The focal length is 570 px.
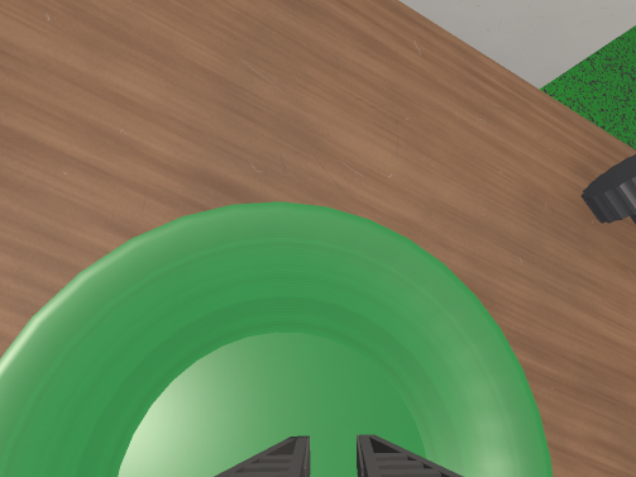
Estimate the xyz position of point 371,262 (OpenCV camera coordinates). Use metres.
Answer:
(0.018, 0.008, 0.190)

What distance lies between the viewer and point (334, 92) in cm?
22.1

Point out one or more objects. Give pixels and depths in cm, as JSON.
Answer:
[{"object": "plate", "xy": [237, 380], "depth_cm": 17.5}]

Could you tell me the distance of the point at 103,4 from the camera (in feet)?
0.636

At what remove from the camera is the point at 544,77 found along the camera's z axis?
2.225 feet

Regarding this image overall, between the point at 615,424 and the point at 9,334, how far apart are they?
227 millimetres

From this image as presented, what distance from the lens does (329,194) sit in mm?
209

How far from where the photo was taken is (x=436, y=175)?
9.08 inches

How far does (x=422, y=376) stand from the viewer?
19.6 centimetres

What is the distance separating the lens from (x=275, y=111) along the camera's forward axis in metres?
0.209

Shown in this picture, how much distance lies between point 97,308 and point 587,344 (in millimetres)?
194

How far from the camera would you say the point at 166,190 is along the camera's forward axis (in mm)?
186

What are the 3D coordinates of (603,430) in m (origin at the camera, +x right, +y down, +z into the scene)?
(0.117, 0.079, 0.231)

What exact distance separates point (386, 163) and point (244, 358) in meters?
0.094
